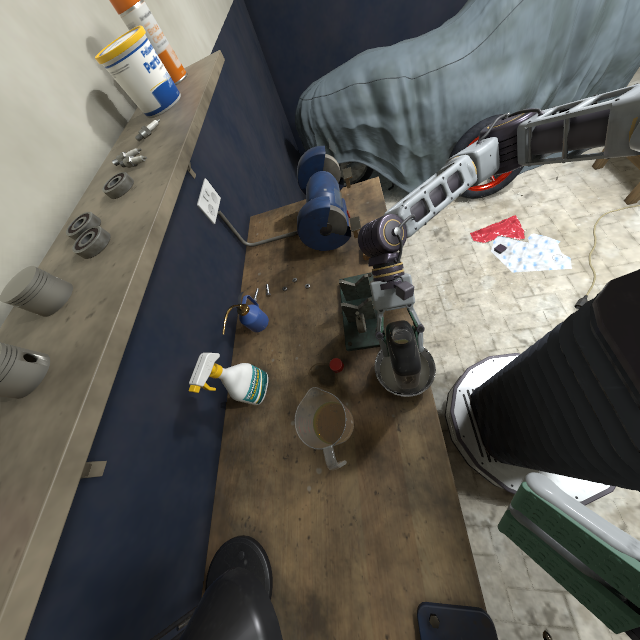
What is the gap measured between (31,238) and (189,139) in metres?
0.317

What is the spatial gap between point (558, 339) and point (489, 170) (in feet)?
1.274

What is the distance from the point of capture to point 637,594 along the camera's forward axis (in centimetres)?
8.8

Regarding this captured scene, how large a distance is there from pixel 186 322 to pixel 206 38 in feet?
4.374

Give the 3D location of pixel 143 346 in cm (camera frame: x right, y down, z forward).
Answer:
(-40.5, 6.1, 56.1)

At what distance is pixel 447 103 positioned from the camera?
1.560 meters

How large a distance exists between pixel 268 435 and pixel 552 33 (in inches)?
97.06

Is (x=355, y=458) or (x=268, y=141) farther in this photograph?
(x=268, y=141)

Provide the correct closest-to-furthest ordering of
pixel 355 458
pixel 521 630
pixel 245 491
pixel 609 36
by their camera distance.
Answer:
pixel 355 458 < pixel 245 491 < pixel 521 630 < pixel 609 36

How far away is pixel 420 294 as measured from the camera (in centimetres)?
169.8

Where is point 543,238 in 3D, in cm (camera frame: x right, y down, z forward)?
(146.2, -53.3, 160.0)

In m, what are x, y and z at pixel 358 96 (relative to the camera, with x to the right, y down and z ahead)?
(0.251, -1.455, 1.592)

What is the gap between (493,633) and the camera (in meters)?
0.424

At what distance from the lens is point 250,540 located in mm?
593

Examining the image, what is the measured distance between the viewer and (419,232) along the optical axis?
192.6 cm

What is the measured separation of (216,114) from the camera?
1061 millimetres

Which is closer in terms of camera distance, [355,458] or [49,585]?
[49,585]

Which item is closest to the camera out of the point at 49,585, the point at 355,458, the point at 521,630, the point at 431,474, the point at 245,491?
the point at 49,585

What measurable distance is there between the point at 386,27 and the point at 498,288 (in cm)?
210.6

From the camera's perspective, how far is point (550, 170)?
1.814 m

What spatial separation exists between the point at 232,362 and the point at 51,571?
546 mm

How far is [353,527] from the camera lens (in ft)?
1.822

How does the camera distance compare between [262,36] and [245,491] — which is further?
[262,36]
